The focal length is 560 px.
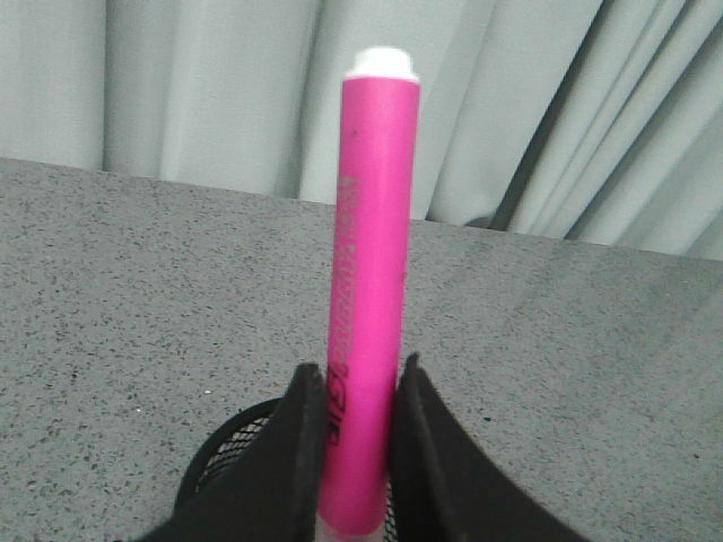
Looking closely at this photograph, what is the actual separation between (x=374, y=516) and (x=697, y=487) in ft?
1.214

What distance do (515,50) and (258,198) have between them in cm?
25.5

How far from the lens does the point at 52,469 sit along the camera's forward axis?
0.241m

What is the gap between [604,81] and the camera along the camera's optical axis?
0.502 m

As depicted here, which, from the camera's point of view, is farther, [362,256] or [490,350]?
[490,350]

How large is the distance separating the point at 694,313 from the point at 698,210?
139 mm

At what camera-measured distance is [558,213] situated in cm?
60.6

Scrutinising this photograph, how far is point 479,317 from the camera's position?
0.440 meters

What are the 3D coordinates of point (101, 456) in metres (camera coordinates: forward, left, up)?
(0.252, 0.117, -0.093)

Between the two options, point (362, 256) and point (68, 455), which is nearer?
point (362, 256)

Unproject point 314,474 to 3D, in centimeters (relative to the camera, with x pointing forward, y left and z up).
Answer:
(7.9, 0.7, -3.2)

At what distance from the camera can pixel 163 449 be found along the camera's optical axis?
265mm

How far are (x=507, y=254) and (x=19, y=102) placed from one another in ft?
1.359

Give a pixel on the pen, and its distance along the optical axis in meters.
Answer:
[371,294], 0.097 meters

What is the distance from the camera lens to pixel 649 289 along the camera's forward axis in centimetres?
59.2

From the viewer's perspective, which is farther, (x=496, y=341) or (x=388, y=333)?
(x=496, y=341)

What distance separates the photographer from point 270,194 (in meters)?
0.473

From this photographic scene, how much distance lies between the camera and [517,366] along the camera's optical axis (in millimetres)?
411
